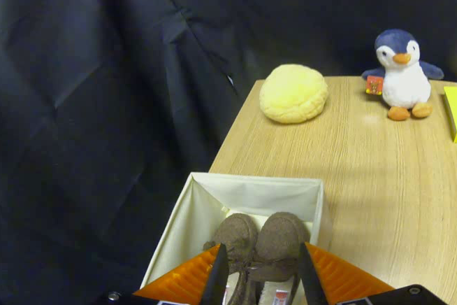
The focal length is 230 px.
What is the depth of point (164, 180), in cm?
78.8
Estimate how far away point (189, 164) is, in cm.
91.9
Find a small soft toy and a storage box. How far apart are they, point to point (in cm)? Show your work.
Small soft toy: at (295, 87), depth ≈ 48.1 cm
Storage box: at (217, 195), depth ≈ 34.5 cm
Offset across the image ≈ 28.2 cm
Depth offset = 48.1 − 34.5 = 13.6 cm
Straight-line distance = √(offset across the image² + depth offset²) = √(28.2² + 13.6²) = 31.3 cm
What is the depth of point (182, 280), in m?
0.095
